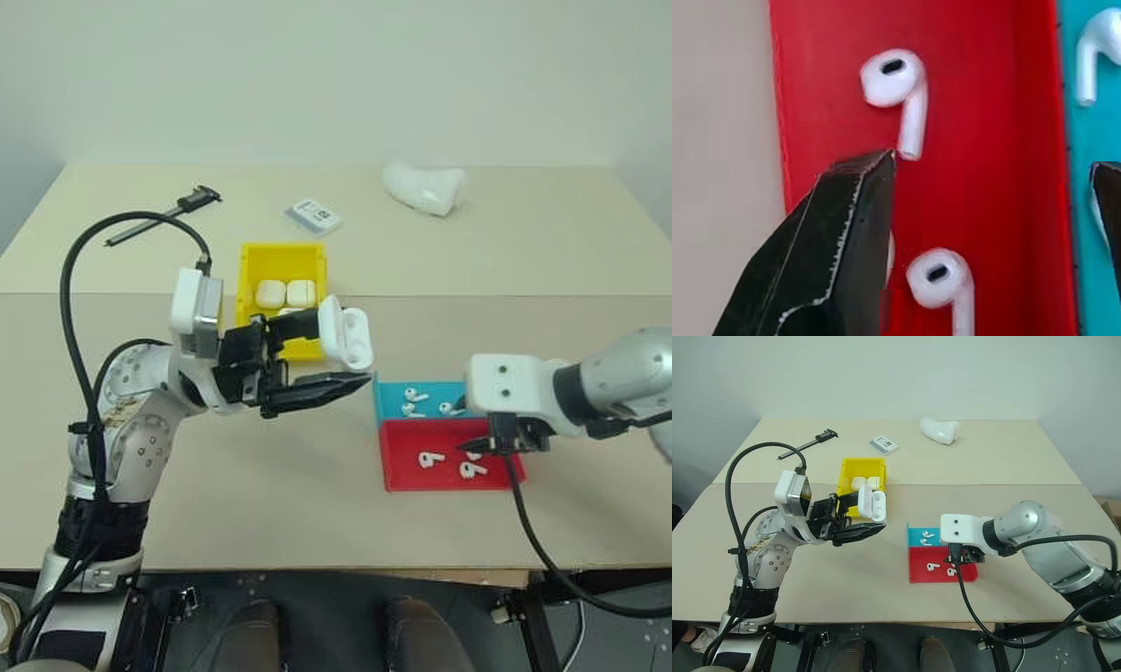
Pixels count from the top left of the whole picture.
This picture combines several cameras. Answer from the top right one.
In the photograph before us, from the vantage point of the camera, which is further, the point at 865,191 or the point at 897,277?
the point at 897,277

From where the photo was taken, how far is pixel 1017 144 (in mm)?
161

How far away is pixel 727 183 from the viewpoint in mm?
156

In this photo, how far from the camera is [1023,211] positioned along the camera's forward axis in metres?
0.162

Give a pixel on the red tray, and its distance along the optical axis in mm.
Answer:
(818, 5), 153 mm

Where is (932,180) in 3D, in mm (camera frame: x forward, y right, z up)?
(160, 11, -4)

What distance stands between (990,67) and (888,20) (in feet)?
0.111

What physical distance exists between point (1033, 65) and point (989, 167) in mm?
34

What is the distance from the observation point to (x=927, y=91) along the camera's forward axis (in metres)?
0.158

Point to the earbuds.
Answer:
[899, 84]

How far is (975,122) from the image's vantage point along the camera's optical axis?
160 millimetres

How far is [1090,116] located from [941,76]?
1.96 inches

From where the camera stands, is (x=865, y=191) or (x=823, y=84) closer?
(x=865, y=191)

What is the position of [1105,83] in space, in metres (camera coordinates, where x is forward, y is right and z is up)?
(0.163, 0.067, 0.027)

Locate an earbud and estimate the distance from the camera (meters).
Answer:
(942,286), 0.157 meters

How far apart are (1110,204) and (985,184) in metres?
0.069

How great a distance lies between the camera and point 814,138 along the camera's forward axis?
0.156 metres

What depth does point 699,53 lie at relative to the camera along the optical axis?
0.153 m

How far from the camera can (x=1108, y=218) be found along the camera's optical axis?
96mm

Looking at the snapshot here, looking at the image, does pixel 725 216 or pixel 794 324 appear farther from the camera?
pixel 725 216
